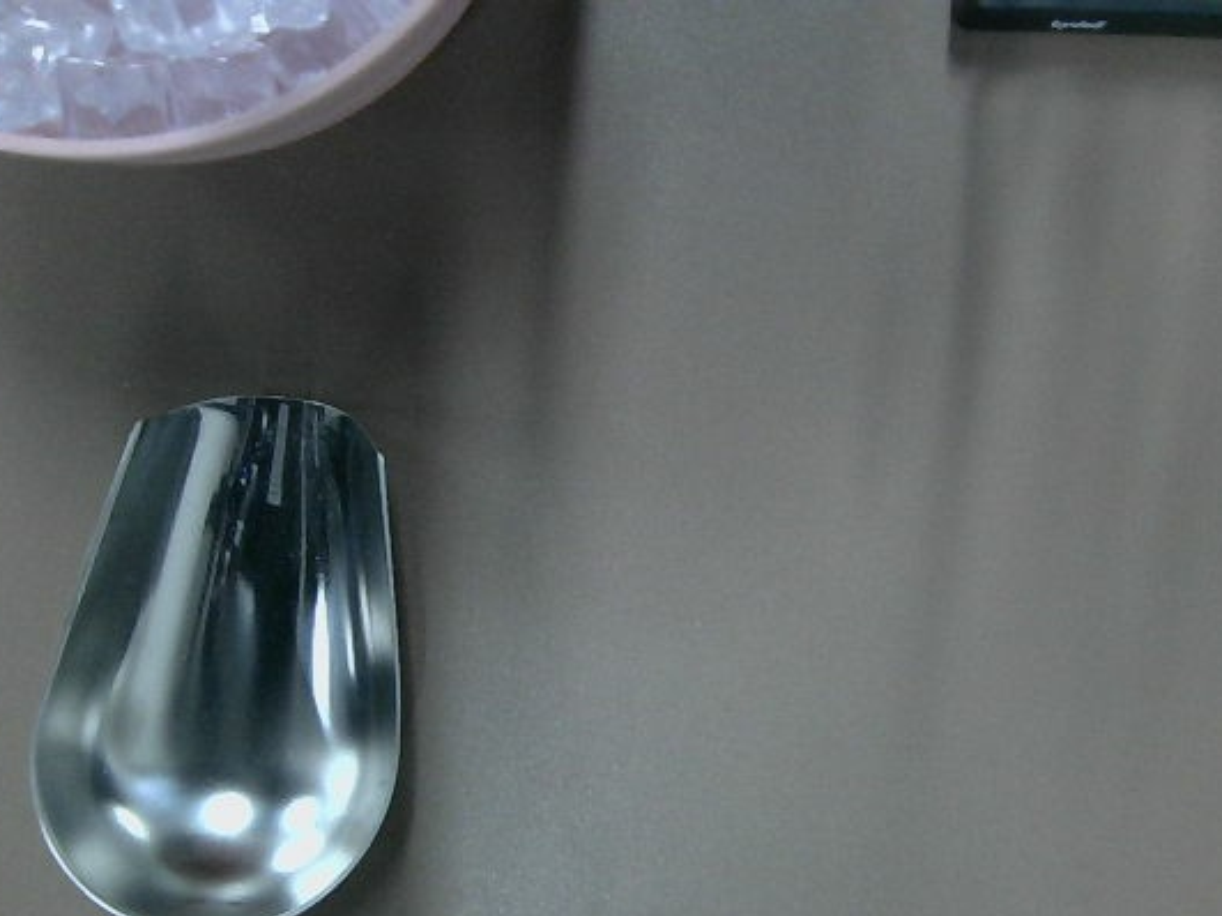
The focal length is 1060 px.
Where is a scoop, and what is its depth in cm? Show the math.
Location: (217, 758)
Opposite edges: (48, 694), (386, 800)
Size in pixels = sqrt((386 - 48)^2 + (800 - 694)^2) = 354 px
Real size ≈ 9.7 cm
Distance = focal length * real size / size in pixels = 1060 * 9.7 / 354 = 29.0 cm
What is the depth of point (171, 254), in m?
0.311
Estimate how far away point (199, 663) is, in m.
0.298
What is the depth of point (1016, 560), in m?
0.329
